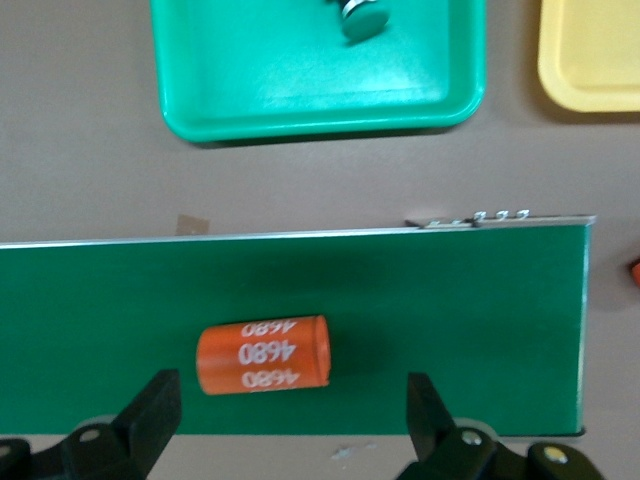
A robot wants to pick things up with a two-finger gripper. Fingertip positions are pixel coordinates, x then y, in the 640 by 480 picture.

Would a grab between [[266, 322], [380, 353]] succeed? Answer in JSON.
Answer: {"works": false, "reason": "finger_hits_object"}

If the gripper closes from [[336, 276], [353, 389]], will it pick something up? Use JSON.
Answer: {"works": false, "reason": "slips"}

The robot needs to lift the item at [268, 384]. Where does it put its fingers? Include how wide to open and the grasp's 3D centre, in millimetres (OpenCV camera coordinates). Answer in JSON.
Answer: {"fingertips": [[228, 298], [263, 394]], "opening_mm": 71, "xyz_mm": [-51, 71, 260]}

